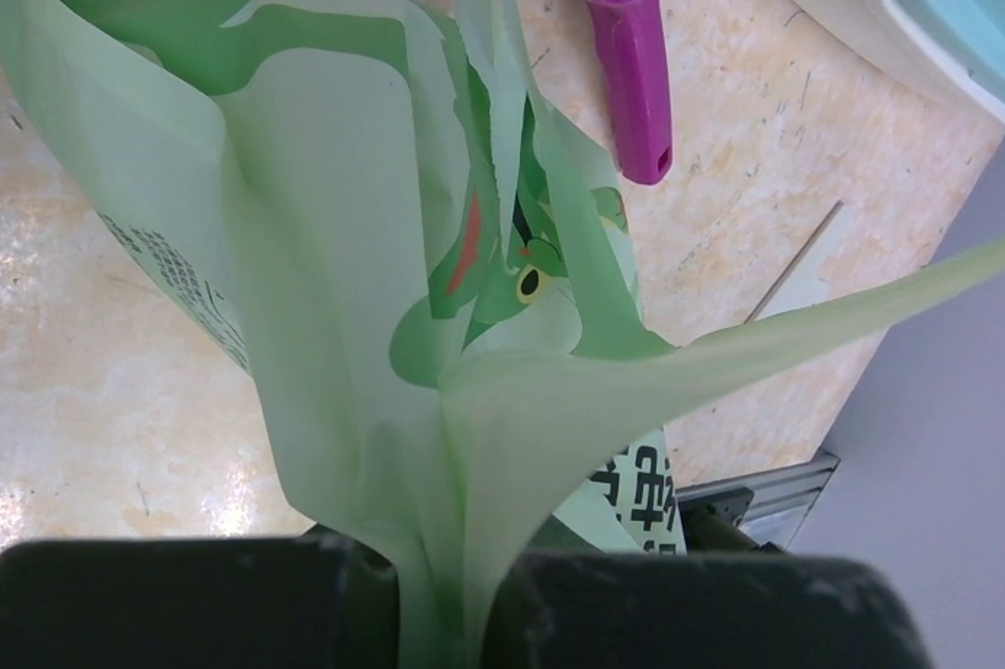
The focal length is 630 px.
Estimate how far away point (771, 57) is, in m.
0.369
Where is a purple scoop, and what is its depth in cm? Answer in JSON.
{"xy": [628, 32], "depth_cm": 26.0}
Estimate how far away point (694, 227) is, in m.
0.406
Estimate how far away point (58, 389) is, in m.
0.239
